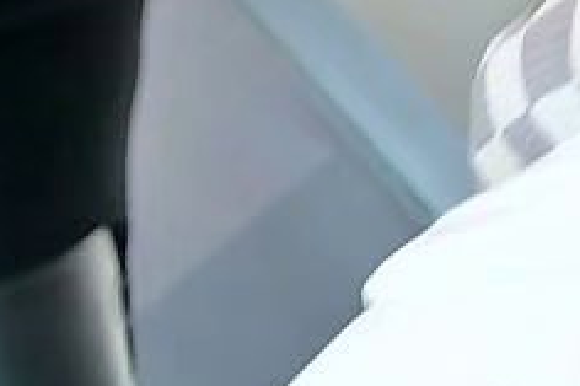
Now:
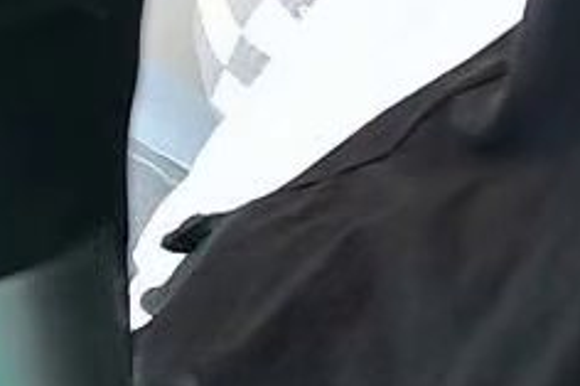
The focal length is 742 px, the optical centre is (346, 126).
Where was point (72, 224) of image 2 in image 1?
on the gripper
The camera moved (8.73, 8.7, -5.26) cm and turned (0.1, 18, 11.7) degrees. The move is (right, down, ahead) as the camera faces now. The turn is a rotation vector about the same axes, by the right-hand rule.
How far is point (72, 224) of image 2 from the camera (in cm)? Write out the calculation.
Match in image 1: it moves with the camera, so can't triangulate
Depth ≈ 6.4 cm
